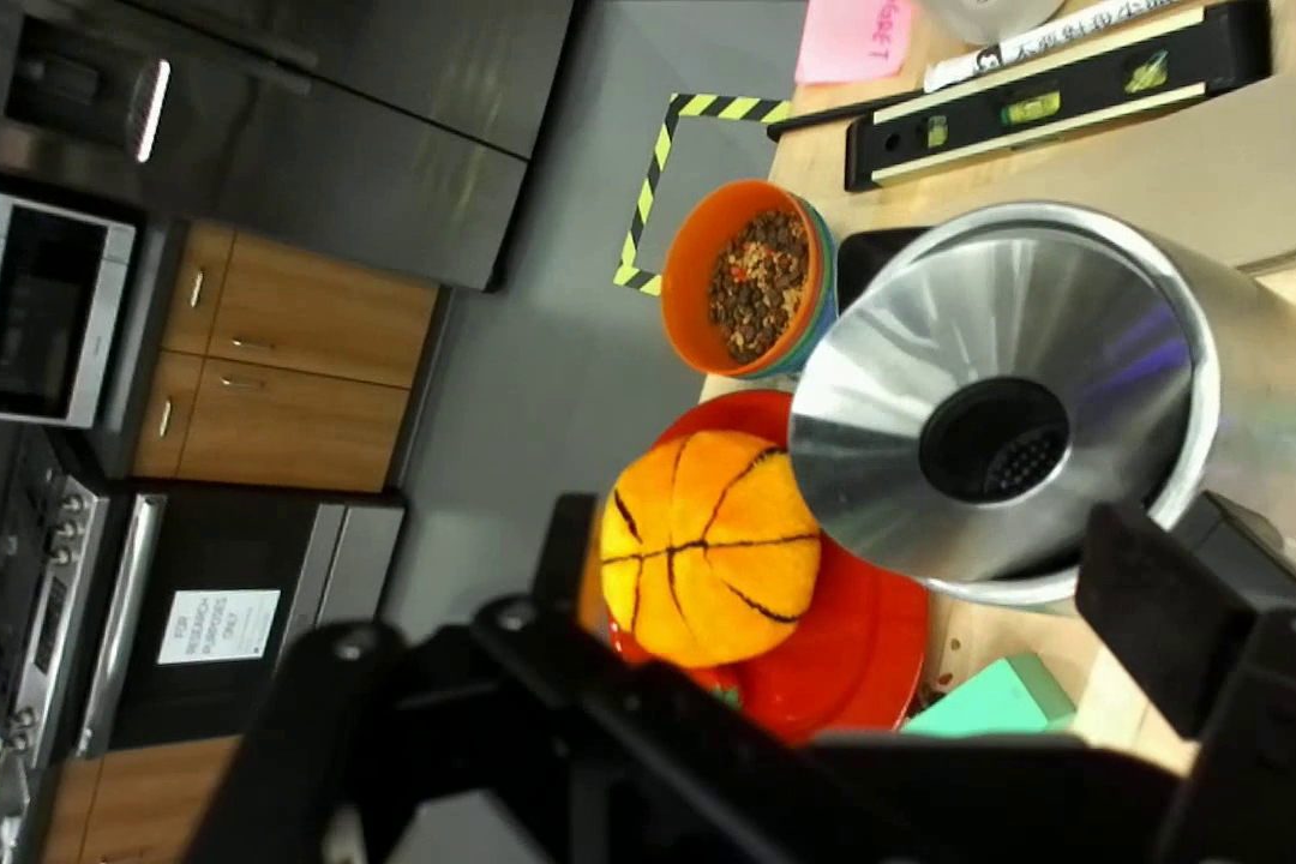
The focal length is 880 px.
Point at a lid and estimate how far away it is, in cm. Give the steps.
Position in the image: (993, 397)
Edge pixels: (868, 559), (1124, 256)
Apparent size = √((1124 − 868)² + (559 − 256)²) = 397 px
True size ≈ 10.5 cm
Depth = focal length × true size / apparent size = 880 × 10.5 / 397 = 23.3 cm
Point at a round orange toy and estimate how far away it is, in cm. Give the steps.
Position in the image: (709, 529)
Edge pixels: (711, 431), (711, 665)
Apparent size = 665 − 431 = 234 px
True size ≈ 13.8 cm
Depth = focal length × true size / apparent size = 880 × 13.8 / 234 = 51.9 cm
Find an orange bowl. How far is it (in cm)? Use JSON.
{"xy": [742, 199], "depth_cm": 55.2}
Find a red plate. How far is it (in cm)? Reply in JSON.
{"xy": [832, 682], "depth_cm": 53.0}
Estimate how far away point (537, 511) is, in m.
2.311
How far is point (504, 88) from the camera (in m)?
2.372
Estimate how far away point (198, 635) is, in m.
2.368
